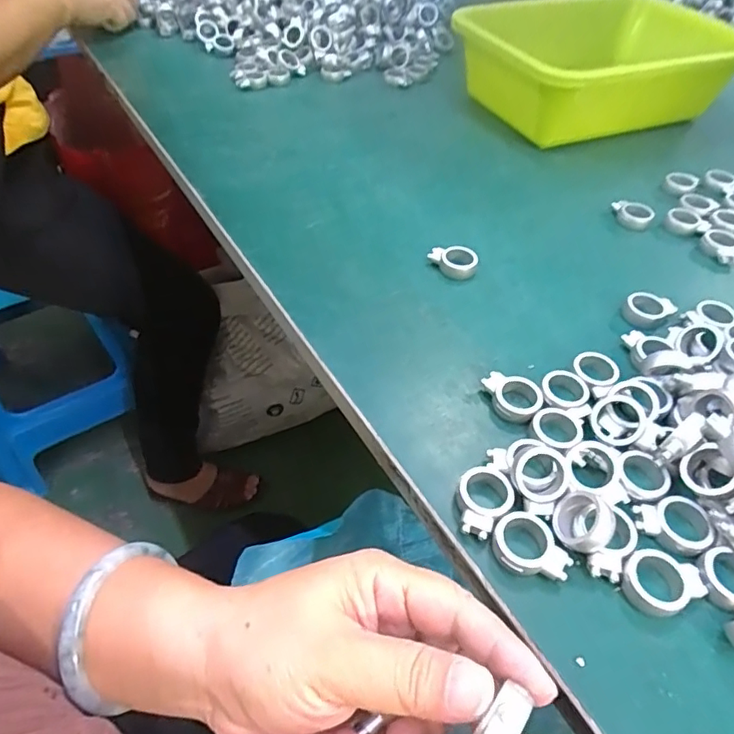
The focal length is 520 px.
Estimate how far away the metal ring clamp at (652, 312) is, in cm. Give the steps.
Endpoints: (621, 309), (677, 309)
True size ≈ 3.7 cm
Size in the image = 677 - 621 = 56 px
Depth = focal length * true size / size in the image = 520 * 3.7 / 56 = 34.4 cm
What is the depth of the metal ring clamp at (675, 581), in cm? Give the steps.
Endpoints: (621, 588), (706, 588)
True size ≈ 3.6 cm
Size in the image = 706 - 621 = 85 px
Depth = focal length * true size / size in the image = 520 * 3.6 / 85 = 22.0 cm
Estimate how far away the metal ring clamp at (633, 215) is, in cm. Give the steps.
Endpoints: (611, 210), (655, 216)
True size ≈ 3.5 cm
Size in the image = sqrt((655 - 611)^2 + (216 - 210)^2) = 44 px
Depth = focal length * true size / size in the image = 520 * 3.5 / 44 = 41.4 cm
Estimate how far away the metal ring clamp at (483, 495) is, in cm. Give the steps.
Endpoints: (484, 465), (484, 540)
True size ≈ 3.5 cm
Size in the image = 540 - 465 = 75 px
Depth = focal length * true size / size in the image = 520 * 3.5 / 75 = 24.3 cm
